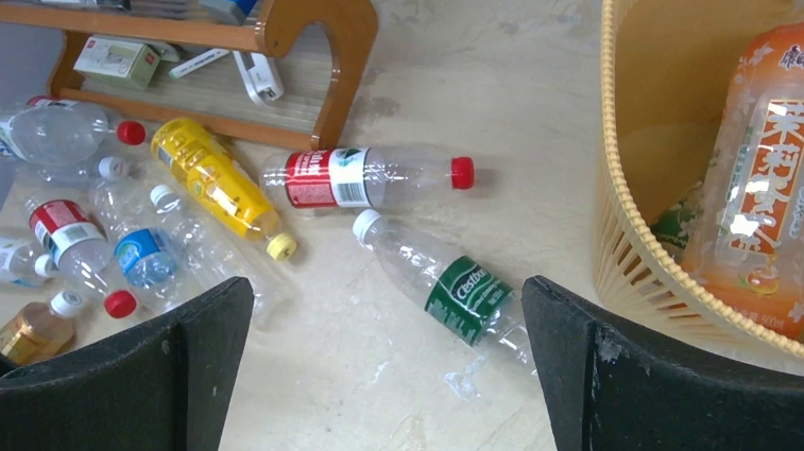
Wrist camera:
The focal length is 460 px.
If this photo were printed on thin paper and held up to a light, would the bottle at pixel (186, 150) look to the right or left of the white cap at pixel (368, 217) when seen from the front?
Left.
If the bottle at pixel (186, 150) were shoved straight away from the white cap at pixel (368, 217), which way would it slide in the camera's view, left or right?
Left.
